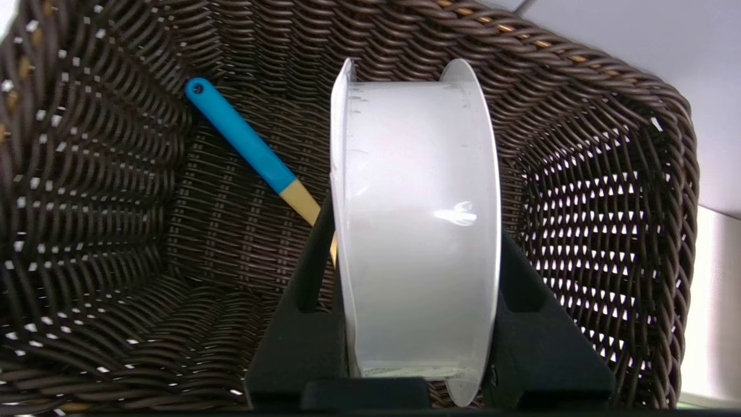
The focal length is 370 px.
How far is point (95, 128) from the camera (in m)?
0.161
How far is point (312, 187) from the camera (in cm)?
24.5
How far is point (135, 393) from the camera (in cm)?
13.0
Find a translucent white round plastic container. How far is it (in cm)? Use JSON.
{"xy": [415, 174], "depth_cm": 8.1}
